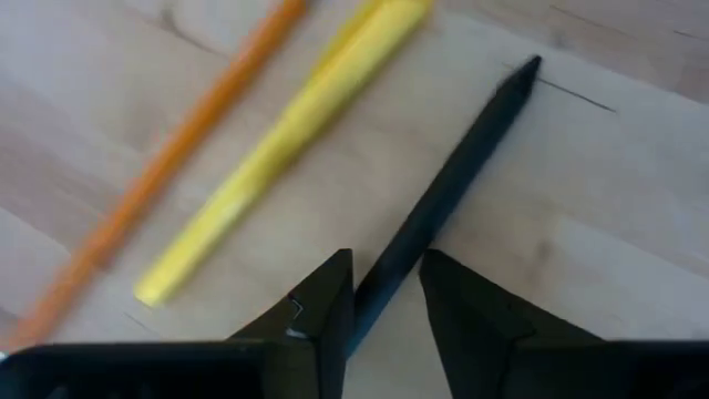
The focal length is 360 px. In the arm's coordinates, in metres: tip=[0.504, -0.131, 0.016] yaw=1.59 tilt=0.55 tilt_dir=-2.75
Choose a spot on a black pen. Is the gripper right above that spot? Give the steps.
Black pen: at (412, 239)
Going straight down, the gripper lands at: (390, 265)
Offset right in the picture ≈ 0.007 m
Offset up in the picture ≈ 0.008 m
Picture right, in the arm's axes = (cos(yaw), sin(yaw)) = (cos(1.59), sin(1.59)) = (-0.019, 1.000)
Picture up, in the arm's axes = (-sin(yaw), cos(yaw)) = (-1.000, -0.019)
Move = offset right × picture right + offset up × picture up = 0.007 × (-0.019, 1.000) + 0.008 × (-1.000, -0.019) = (-0.008, 0.007) m
New position = tip + move = (0.504, -0.131) + (-0.008, 0.007) = (0.496, -0.124) m
Length of the move = √((-0.008)² + 0.007²) = 0.011 m
Lined up (within 0.02 m)? 0.011 < 0.02, so yes
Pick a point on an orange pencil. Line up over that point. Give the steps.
Orange pencil: at (102, 244)
Going straight down, the gripper lands at: (390, 265)
Offset right in the picture ≈ -0.094 m
Offset up in the picture ≈ 0.007 m
Picture right, in the arm's axes = (cos(yaw), sin(yaw)) = (cos(1.59), sin(1.59)) = (-0.019, 1.000)
Picture up, in the arm's axes = (-sin(yaw), cos(yaw)) = (-1.000, -0.019)
Move = offset right × picture right + offset up × picture up = -0.094 × (-0.019, 1.000) + 0.007 × (-1.000, -0.019) = (-0.005, -0.094) m
New position = tip + move = (0.504, -0.131) + (-0.005, -0.094) = (0.499, -0.225) m
Length of the move = √((-0.005)² + (-0.094)²) = 0.094 m
Lined up to begin with (within 0.02 m)? 0.094 ≥ 0.02, so no
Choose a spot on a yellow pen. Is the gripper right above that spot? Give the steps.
Yellow pen: at (378, 29)
Going straight down, the gripper lands at: (390, 265)
Offset right in the picture ≈ -0.001 m
Offset up in the picture ≈ 0.070 m
Picture right, in the arm's axes = (cos(yaw), sin(yaw)) = (cos(1.59), sin(1.59)) = (-0.019, 1.000)
Picture up, in the arm's axes = (-sin(yaw), cos(yaw)) = (-1.000, -0.019)
Move = offset right × picture right + offset up × picture up = -0.001 × (-0.019, 1.000) + 0.070 × (-1.000, -0.019) = (-0.070, -0.002) m
New position = tip + move = (0.504, -0.131) + (-0.070, -0.002) = (0.434, -0.133) m
Length of the move = √((-0.070)² + (-0.002)²) = 0.070 m
Lined up (within 0.02 m)? 0.070 ≥ 0.02, so no
